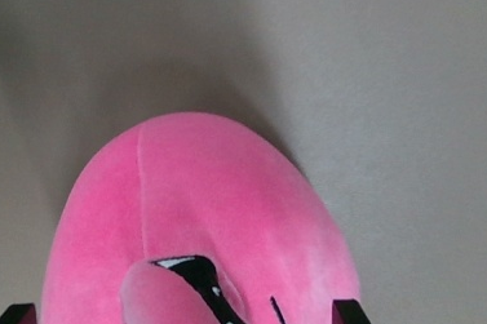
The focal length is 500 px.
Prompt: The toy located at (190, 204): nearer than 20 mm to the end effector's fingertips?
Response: no

